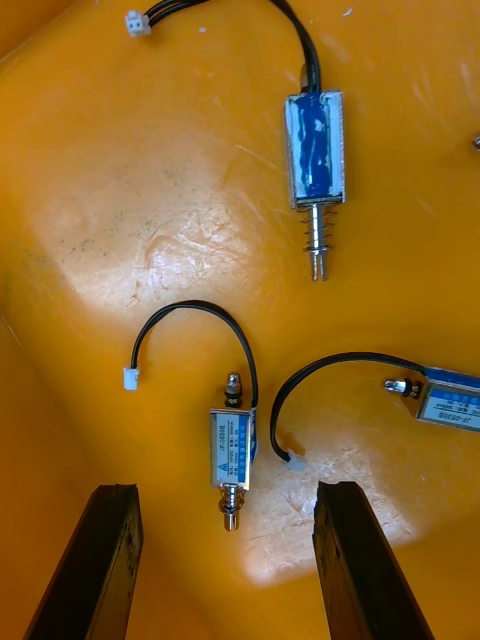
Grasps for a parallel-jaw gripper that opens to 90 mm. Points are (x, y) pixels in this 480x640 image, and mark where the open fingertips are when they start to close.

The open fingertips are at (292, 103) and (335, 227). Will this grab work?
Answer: No

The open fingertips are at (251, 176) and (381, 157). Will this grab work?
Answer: Yes

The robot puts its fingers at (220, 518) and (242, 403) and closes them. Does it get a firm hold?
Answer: No

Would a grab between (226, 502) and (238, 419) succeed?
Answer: No

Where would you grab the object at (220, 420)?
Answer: [[185, 458], [280, 467]]

